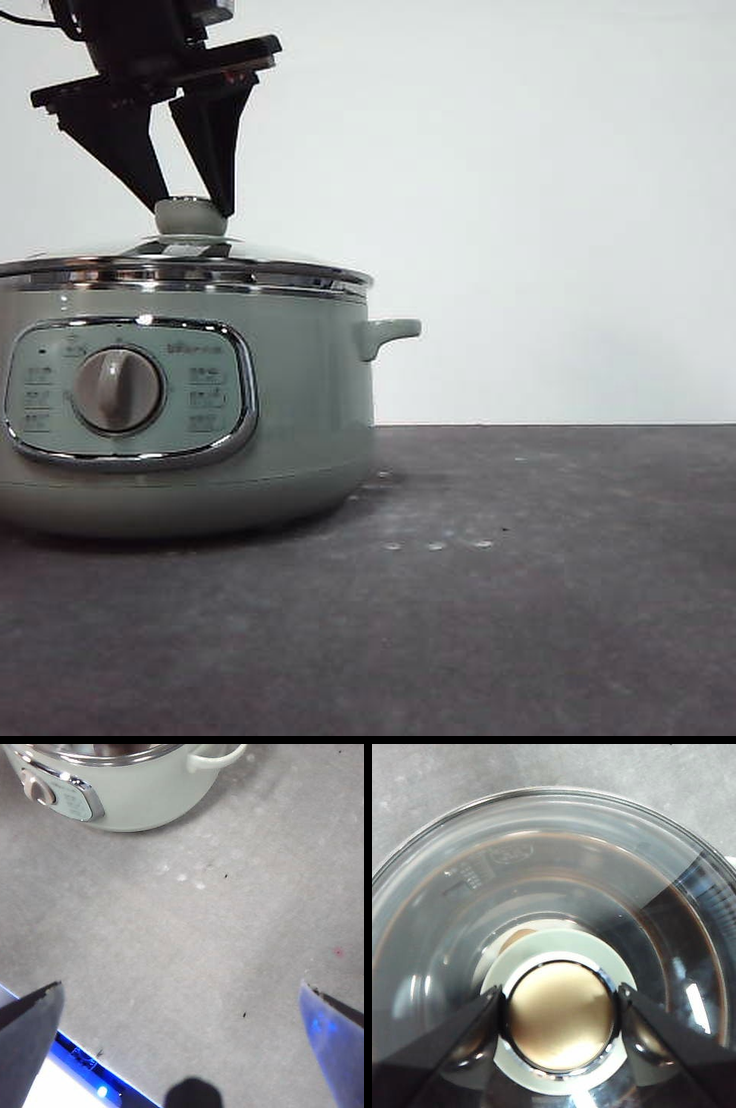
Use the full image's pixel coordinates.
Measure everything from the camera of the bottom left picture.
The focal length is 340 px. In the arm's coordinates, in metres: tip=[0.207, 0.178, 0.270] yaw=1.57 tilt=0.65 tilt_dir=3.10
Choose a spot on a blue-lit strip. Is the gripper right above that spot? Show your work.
Blue-lit strip: at (85, 1063)
Going straight down, the gripper lands at: (178, 1012)
Error right in the image ≈ -0.020 m
Error up in the image ≈ -0.019 m
Image right, in the arm's axes = (cos(yaw), sin(yaw)) = (cos(1.57), sin(1.57)) = (0.001, 1.000)
Image up, in the arm's axes = (-sin(yaw), cos(yaw)) = (-1.000, 0.001)
Move = error right · image right + error up · image up = -0.020 · (0.001, 1.000) + (-0.019) · (-1.000, 0.001) = (0.019, -0.020) m
Goal = tip + move = (0.207, 0.178) + (0.019, -0.020) = (0.226, 0.158) m
Distance to move = √(0.019² + (-0.020)²) = 0.028 m
Lined up (within 0.02 m)? 0.028 ≥ 0.02, so no
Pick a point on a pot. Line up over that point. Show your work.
Pot: at (138, 797)
Going straight down, the gripper lands at: (178, 1012)
Error right in the image ≈ -0.047 m
Error up in the image ≈ 0.209 m
Image right, in the arm's axes = (cos(yaw), sin(yaw)) = (cos(1.57), sin(1.57)) = (0.001, 1.000)
Image up, in the arm's axes = (-sin(yaw), cos(yaw)) = (-1.000, 0.001)
Move = error right · image right + error up · image up = -0.047 · (0.001, 1.000) + 0.209 · (-1.000, 0.001) = (-0.209, -0.047) m
Goal = tip + move = (0.207, 0.178) + (-0.209, -0.047) = (-0.002, 0.131) m
Distance to move = √((-0.209)² + (-0.047)²) = 0.214 m
Lined up before moving (within 0.02 m)? 0.214 ≥ 0.02, so no
